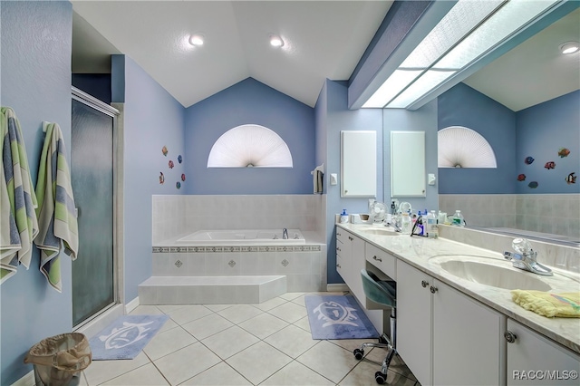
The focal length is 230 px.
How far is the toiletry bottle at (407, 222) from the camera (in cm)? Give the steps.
Endpoints: (407, 213), (406, 233)
Physical size ≈ 20.0 cm
Apparent size = √((407 − 406)² + (233 − 213)²) = 20 px
Distance from the camera = focal length × physical size / apparent size = 230 × 20.0 / 20 = 230.0 cm
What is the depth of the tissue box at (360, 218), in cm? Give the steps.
Endpoints: (350, 218), (369, 218)
Physical size ≈ 23.4 cm
Apparent size = 369 − 350 = 19 px
Distance from the camera = focal length × physical size / apparent size = 230 × 23.4 / 19 = 283.3 cm
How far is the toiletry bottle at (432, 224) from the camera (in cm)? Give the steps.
Endpoints: (432, 210), (432, 238)
Physical size ≈ 22.9 cm
Apparent size = 238 − 210 = 28 px
Distance from the camera = focal length × physical size / apparent size = 230 × 22.9 / 28 = 188.1 cm
